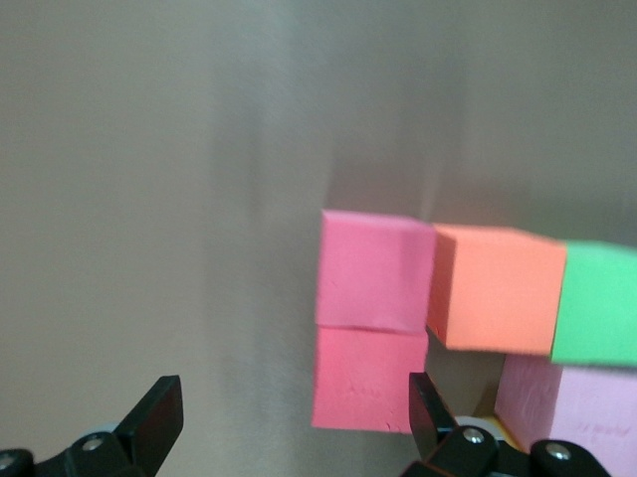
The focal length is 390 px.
How far are you from the pink cube near 584,406? Measure from the fingertips. (in centimeters) Answer in JSON. Answer: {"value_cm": 17.1}
What two moves in the plane at right angles to the fingers would put the TCP in line with the small orange matte foam cube near 496,285 in centimeters? Answer in JSON. Positive means right and down. Answer: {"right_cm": 10.2, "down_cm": -3.2}
To grab the pink block near 363,368, do I steer left or right? Answer in JSON. Answer: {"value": "right"}
Distance the end effector must still advance to draw level with the small orange matte foam cube near 496,285 in centimeters? Answer in JSON. Answer: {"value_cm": 3.8}
